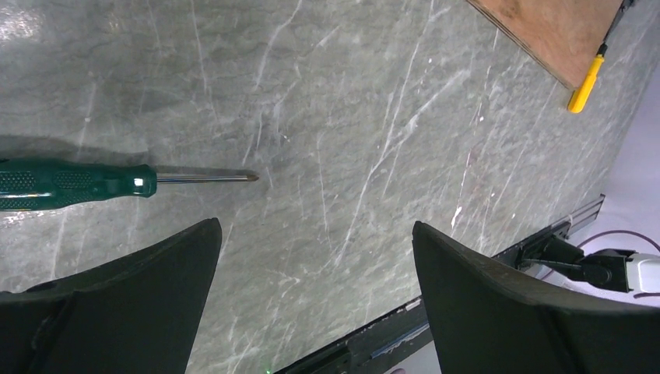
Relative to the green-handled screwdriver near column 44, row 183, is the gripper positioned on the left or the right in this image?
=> Right.
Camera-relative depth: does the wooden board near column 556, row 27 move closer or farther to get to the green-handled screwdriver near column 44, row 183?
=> Closer.
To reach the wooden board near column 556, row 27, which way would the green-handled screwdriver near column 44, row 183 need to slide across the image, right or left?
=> Right.
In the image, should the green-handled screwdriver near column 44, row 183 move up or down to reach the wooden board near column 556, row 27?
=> Up.
